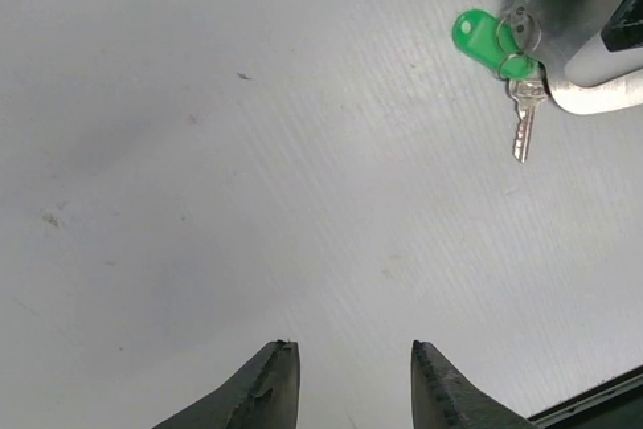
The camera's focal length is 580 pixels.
**Question:** How far are the fingers' ends from the green key at (478, 25), in cm? Answer in JSON.
**Answer:** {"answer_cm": 21.9}

